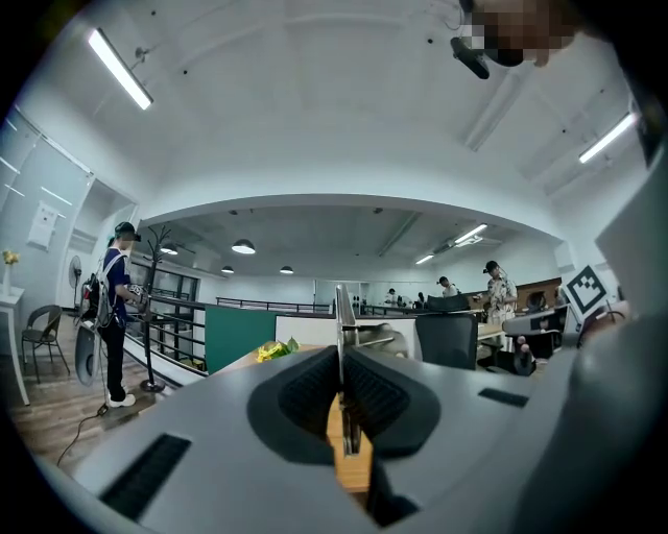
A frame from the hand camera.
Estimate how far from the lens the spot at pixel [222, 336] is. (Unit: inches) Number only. 42.9
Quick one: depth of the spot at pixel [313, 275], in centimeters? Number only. 581.4
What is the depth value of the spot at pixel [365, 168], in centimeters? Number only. 152.7
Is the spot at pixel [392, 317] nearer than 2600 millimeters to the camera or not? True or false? true
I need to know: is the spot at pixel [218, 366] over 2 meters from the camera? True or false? false
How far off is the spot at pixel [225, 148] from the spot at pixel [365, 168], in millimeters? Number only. 2047
